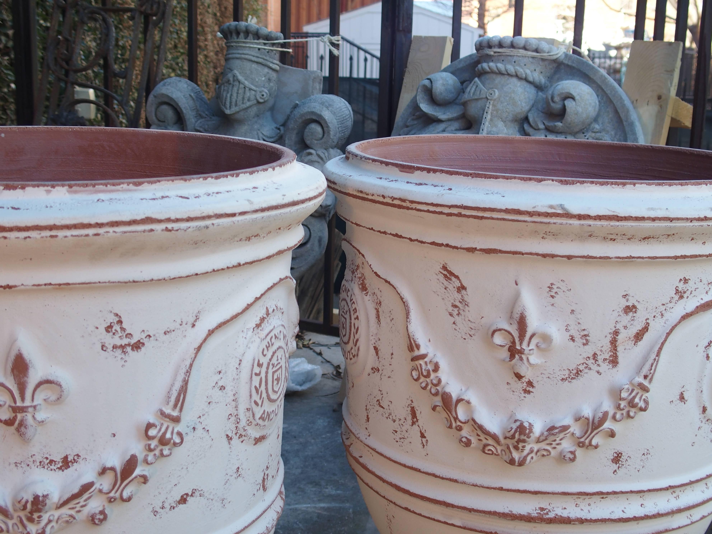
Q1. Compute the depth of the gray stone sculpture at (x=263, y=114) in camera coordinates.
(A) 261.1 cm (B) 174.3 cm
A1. (A)

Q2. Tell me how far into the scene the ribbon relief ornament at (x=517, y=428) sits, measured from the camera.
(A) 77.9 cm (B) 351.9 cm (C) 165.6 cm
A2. (C)

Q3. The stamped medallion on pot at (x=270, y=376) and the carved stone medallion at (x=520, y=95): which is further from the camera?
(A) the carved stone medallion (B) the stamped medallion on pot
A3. (A)

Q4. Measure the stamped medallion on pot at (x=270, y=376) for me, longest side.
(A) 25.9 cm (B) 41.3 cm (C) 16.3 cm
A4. (C)

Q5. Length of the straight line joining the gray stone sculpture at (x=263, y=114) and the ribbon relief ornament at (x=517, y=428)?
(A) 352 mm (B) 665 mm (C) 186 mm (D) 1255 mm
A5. (D)

